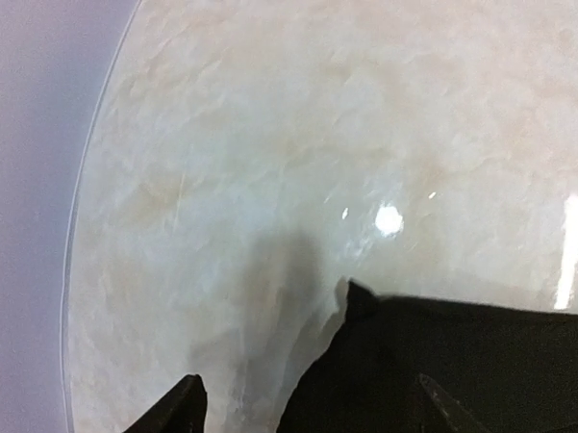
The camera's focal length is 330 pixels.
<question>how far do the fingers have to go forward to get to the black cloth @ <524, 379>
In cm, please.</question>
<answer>3</answer>
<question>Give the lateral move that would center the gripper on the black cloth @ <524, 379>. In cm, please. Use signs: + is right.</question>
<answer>13</answer>
